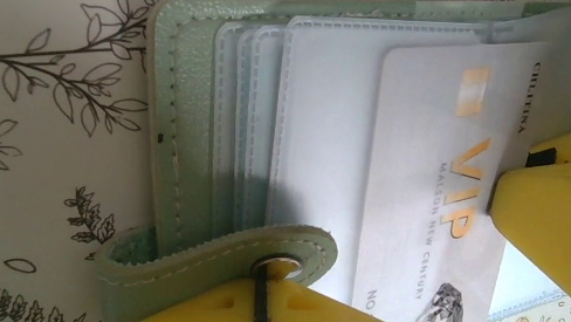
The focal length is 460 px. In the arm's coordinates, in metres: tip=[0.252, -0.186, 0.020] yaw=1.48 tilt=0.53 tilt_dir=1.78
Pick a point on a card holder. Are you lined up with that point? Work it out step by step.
Card holder: at (188, 123)
Where the gripper would land: (239, 280)
Error right in the image: about -0.012 m
Error up in the image: about 0.040 m
Image right, in the arm's axes = (cos(yaw), sin(yaw)) = (cos(1.48), sin(1.48)) = (0.091, 0.996)
Image up, in the arm's axes = (-sin(yaw), cos(yaw)) = (-0.996, 0.091)
Move = error right * image right + error up * image up = -0.012 * (0.091, 0.996) + 0.040 * (-0.996, 0.091) = (-0.041, -0.008) m
New position = tip + move = (0.252, -0.186) + (-0.041, -0.008) = (0.211, -0.194) m
Distance to move = sqrt((-0.041)^2 + (-0.008)^2) = 0.042 m
Lined up (within 0.02 m)? 0.042 >= 0.02, so no
